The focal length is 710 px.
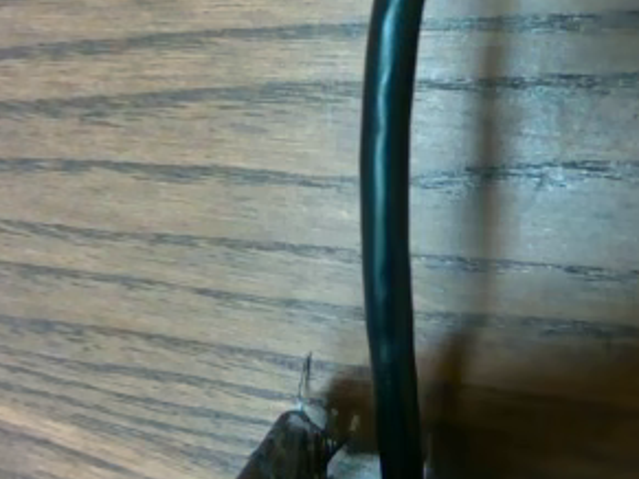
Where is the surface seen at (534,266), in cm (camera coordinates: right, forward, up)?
(2.7, 8.7, -0.3)

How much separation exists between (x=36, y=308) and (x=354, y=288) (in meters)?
0.060

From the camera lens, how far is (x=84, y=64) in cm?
11.0

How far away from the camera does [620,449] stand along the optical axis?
8.7 centimetres

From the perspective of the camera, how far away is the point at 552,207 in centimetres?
8.4

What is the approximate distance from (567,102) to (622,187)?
0.012 metres

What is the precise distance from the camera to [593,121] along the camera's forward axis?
7.9 centimetres

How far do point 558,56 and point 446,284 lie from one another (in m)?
0.032

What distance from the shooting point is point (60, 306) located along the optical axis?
12.4 cm

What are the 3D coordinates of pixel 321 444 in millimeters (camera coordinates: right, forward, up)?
(1, 106, -30)

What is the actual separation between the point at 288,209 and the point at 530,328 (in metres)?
0.036

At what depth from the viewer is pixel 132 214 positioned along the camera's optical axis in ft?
0.369

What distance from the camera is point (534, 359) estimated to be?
90 millimetres

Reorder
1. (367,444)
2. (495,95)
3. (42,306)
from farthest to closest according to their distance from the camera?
1. (42,306)
2. (367,444)
3. (495,95)

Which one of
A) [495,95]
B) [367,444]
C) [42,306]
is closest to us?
[495,95]

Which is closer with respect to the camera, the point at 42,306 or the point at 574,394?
the point at 574,394

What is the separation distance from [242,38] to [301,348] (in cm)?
4.4

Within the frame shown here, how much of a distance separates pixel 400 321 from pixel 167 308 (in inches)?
1.82

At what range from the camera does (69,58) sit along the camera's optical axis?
11.1 centimetres

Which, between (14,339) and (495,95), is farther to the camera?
(14,339)

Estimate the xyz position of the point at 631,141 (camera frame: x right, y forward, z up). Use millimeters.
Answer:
(36, 78, 11)

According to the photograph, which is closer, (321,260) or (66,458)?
(321,260)

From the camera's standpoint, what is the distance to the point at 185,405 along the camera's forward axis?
11.7 centimetres
